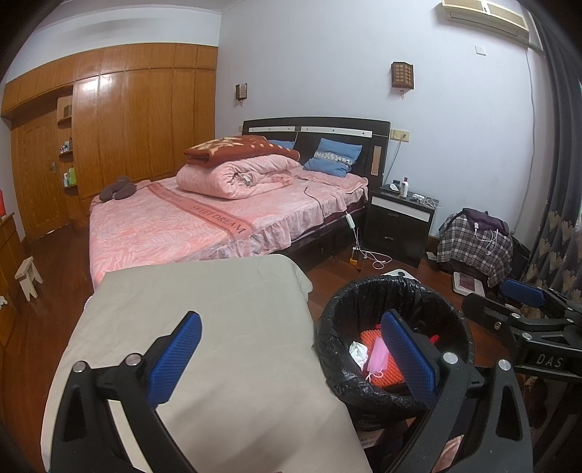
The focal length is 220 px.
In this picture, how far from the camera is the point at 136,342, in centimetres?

32.7

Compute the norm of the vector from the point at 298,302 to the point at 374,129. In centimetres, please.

174.6

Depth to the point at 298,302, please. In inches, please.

18.6

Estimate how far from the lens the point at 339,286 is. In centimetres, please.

131.2

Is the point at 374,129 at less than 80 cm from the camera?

No

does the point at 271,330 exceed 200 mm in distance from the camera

Yes

